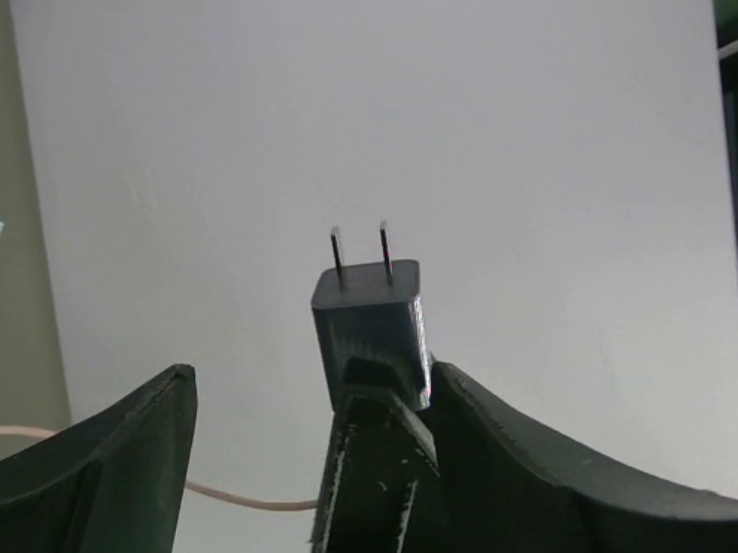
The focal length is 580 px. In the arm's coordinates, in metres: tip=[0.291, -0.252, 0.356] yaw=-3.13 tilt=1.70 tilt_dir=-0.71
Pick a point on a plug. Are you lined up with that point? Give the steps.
Plug: at (367, 306)
Where the gripper would land if it went straight down: (310, 375)
Gap right in the image ≈ -0.015 m (as if seen from straight overhead; perspective puts the point's pixel right of the landing spot)
Gap up in the image ≈ -0.005 m (as if seen from straight overhead; perspective puts the point's pixel above the landing spot)
Image right, in the arm's axes = (cos(yaw), sin(yaw)) = (cos(-3.13), sin(-3.13)) = (-1.000, -0.012)
Image up, in the arm's axes = (-sin(yaw), cos(yaw)) = (0.012, -1.000)
Move = gap right × image right + gap up × image up = -0.015 × (-1.000, -0.012) + (-0.005) × (0.012, -1.000) = (0.015, 0.005) m
New position = tip + move = (0.291, -0.252) + (0.015, 0.005) = (0.306, -0.247) m
Length of the move = √(0.015² + 0.005²) = 0.016 m
Lined up (within 0.02 m)? 0.016 < 0.02, so yes
